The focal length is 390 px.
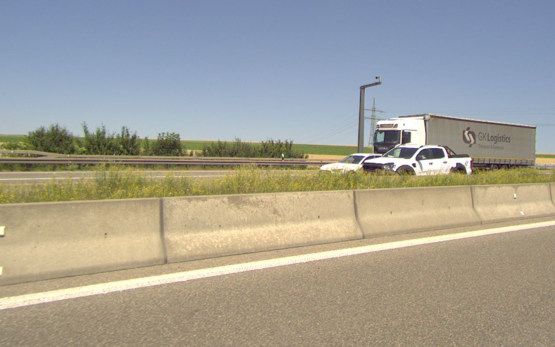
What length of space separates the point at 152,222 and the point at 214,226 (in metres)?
0.88

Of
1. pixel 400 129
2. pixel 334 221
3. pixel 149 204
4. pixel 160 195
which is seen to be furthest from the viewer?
pixel 400 129

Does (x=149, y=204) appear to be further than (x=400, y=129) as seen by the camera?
No

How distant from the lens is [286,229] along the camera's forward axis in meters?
6.26

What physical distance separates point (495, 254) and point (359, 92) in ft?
107

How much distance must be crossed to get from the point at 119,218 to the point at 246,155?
24.1 metres

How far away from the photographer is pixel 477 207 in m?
9.06

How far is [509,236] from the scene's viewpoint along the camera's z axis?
24.3 feet

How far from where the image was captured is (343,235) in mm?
6731

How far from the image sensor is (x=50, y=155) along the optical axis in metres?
21.8

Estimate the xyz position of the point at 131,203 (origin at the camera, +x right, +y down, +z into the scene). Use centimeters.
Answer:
(-190, 37, 501)

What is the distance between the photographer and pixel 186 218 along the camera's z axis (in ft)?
17.5

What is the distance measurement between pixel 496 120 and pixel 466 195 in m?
25.9

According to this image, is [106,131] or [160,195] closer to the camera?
[160,195]

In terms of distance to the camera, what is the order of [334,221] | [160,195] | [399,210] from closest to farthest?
[160,195] → [334,221] → [399,210]

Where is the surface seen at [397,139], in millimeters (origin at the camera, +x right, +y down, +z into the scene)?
(7818, -2157, 25749)

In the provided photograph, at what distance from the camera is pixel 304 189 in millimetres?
7496

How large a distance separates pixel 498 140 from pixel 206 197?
1254 inches

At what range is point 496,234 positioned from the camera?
24.8 feet

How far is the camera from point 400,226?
24.5ft

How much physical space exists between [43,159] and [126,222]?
801 inches

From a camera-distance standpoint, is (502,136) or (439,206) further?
(502,136)

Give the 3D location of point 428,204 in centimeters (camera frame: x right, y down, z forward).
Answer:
(310, 60, 821)
